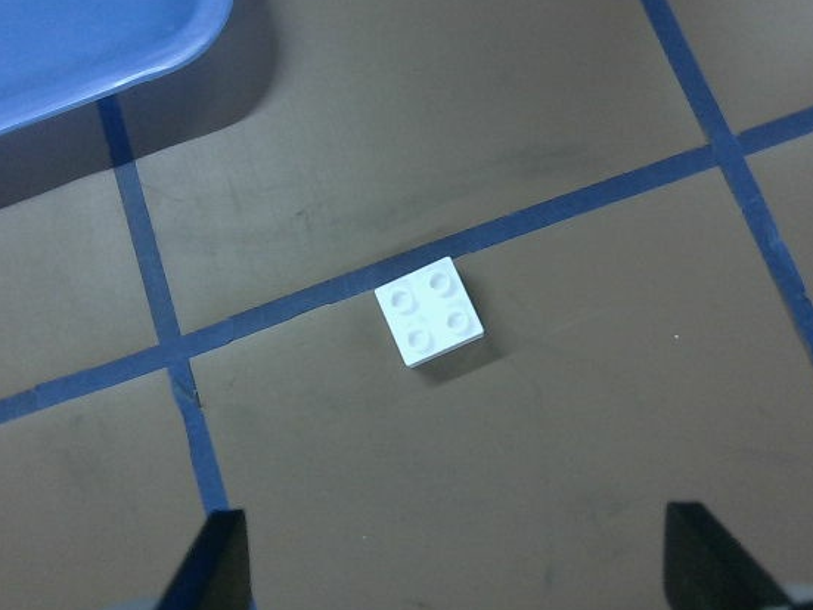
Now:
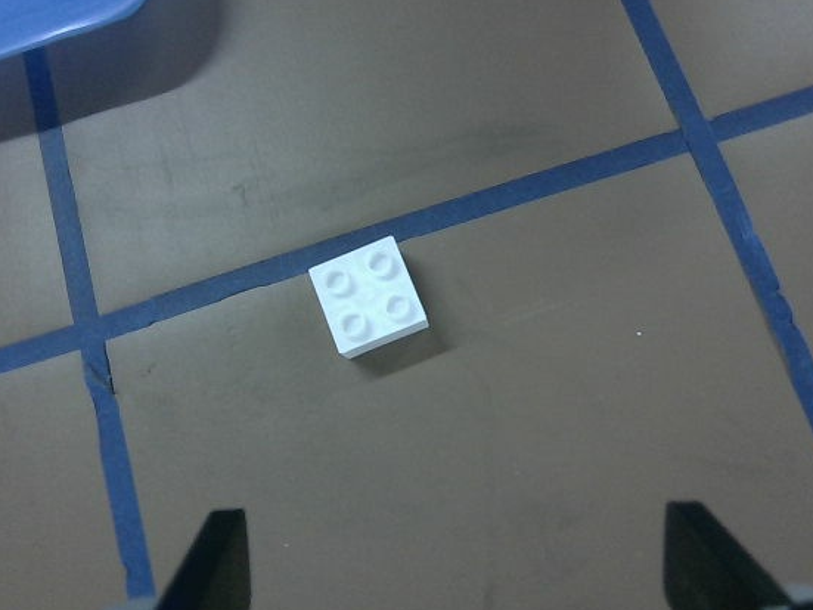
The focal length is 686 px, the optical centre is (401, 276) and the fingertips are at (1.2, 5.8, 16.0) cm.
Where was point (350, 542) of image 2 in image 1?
[422, 533]
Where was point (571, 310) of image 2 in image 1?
[613, 317]
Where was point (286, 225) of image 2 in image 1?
[348, 247]
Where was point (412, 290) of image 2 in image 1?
[469, 305]
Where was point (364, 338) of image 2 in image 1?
[428, 350]
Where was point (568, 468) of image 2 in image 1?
[616, 461]
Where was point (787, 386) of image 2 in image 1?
out of view
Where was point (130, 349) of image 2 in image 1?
[212, 365]
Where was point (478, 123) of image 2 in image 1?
[521, 144]
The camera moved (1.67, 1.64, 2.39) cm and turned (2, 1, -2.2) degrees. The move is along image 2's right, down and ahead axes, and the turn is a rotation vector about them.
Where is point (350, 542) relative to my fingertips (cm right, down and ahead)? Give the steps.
In image 1: (422, 533)
Lens distortion: small
Without the rotation = (422, 533) rotated by (-2, -1, 2.2) degrees = (400, 561)
Shift in x = 400 - 350 = 50 px
Pixels from centre = 400 - 401 = -1 px
Depth = (focal length · move right - pixels from centre · move ahead) / shift = (686 · 1.67 - (-1) · 2.39) / 50 = (1145.62 - (-2.39)) / 50 = 1148.01 / 50 = 23.0 cm
Right of the camera = (x - centre x) · depth / focal length = (350 - 401) · 23.0 / 686 = -1.7 cm
Down from the camera = (y - centre y) · depth / focal length = (542 - 276) · 23.0 / 686 = 8.9 cm
Offset = (right, down, depth) - fingertips = (-1.7, 8.9, 23.0) - (1.2, 5.8, 16.0) = (-2.9, 3.1, 7.0) cm
Would closing now pinch that exact spot? no
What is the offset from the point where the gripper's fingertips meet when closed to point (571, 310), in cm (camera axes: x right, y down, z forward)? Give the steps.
In image 1: (613, 317)
Lens distortion: small
Without the rotation = (613, 317) rotated by (-2, -1, 2.2) degrees = (598, 349)
Shift in y = 349 - 310 = 39 px
Pixels from centre = 349 - 276 = 73 px
Depth = (focal length · move down - pixels from centre · move ahead) / shift = (686 · 1.64 - 73 · 2.39) / 39 = (1125.04 - 174.47) / 39 = 950.57 / 39 = 24.4 cm
Right of the camera = (x - centre x) · depth / focal length = (571 - 401) · 24.4 / 686 = 6.0 cm
Down from the camera = (y - centre y) · depth / focal length = (310 - 276) · 24.4 / 686 = 1.2 cm
Offset = (right, down, depth) - fingertips = (6.0, 1.2, 24.4) - (1.2, 5.8, 16.0) = (4.8, -4.6, 8.4) cm
Would closing now pinch that exact spot? no
